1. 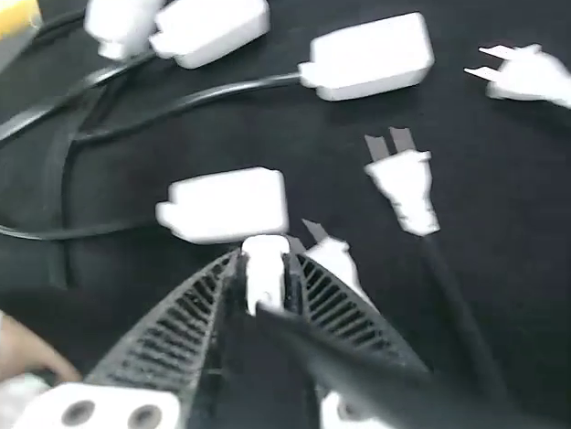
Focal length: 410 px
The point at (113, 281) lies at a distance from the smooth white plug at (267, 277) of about 0.125 meters.
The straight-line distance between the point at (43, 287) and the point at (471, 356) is 0.213 meters.
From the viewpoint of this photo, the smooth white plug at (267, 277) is 0.120 meters away.
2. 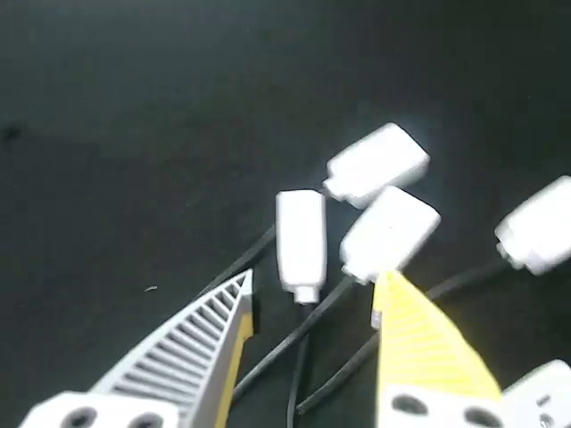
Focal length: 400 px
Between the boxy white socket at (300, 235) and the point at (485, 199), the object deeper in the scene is the point at (485, 199).
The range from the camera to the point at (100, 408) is 0.070 meters.
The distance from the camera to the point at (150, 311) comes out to 0.221 meters.
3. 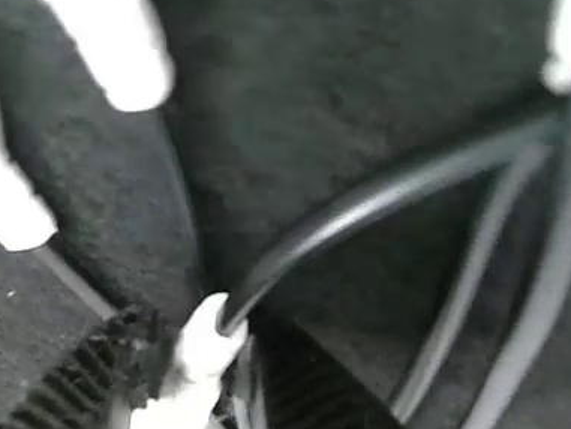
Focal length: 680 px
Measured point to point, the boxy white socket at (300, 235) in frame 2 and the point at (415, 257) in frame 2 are 0.067 meters apart.
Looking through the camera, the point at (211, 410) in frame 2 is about 0.085 meters away.
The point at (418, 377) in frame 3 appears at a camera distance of 0.126 meters.
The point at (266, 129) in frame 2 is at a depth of 0.276 meters.
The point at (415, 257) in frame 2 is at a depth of 0.223 meters.
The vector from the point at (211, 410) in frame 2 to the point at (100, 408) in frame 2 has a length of 0.024 meters.
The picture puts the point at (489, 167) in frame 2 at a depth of 0.247 meters.
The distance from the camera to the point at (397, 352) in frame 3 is 0.126 meters.
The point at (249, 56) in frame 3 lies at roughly 0.088 meters from the camera.
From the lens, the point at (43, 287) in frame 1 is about 0.215 meters away.
